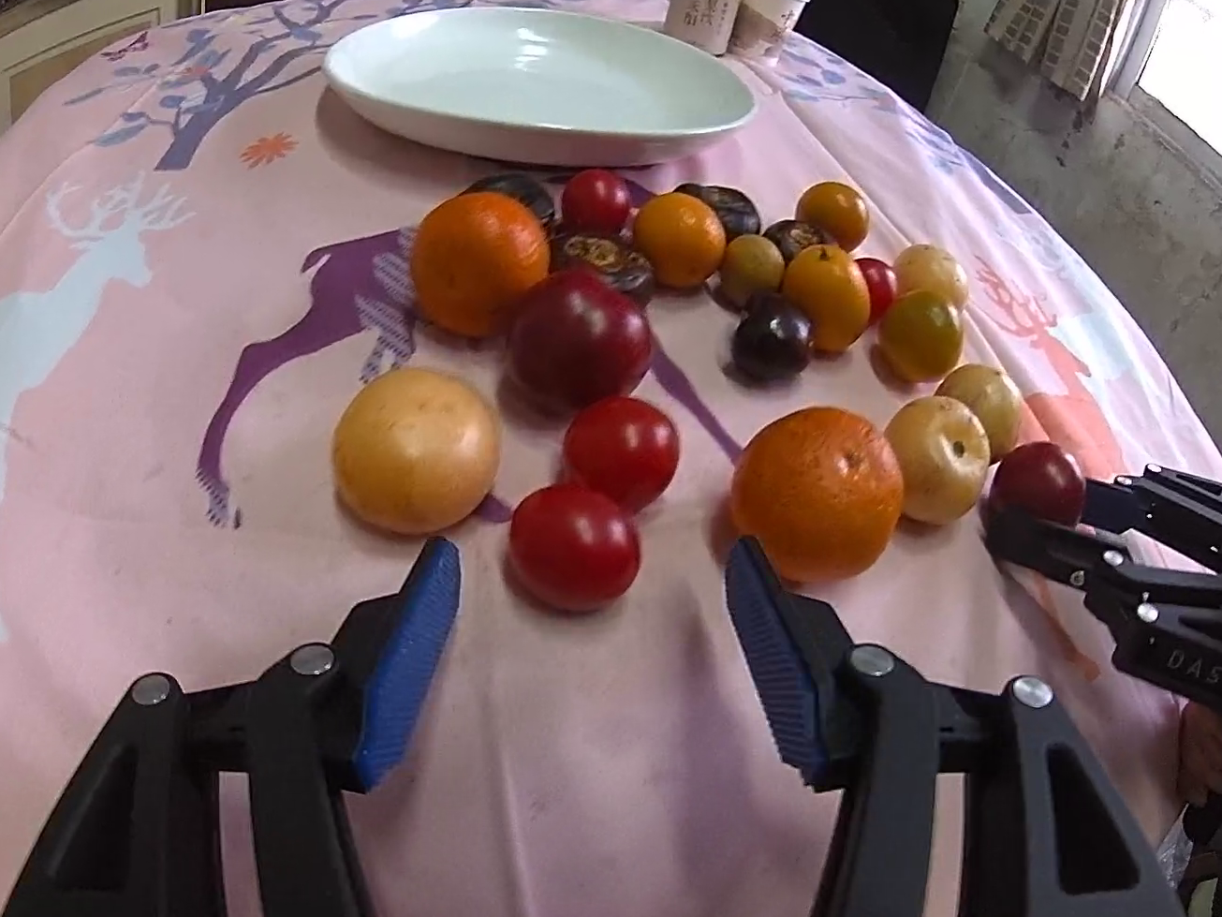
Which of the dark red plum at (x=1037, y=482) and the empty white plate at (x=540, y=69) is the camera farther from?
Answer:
The empty white plate
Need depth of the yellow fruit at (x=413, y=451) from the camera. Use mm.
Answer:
About 128 mm
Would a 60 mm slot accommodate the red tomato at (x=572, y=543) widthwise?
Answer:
Yes
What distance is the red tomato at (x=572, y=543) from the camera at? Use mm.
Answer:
About 125 mm
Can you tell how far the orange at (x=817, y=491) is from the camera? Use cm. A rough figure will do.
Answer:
About 13 cm
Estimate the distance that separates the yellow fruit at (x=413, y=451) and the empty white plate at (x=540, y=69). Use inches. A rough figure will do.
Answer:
About 13 in
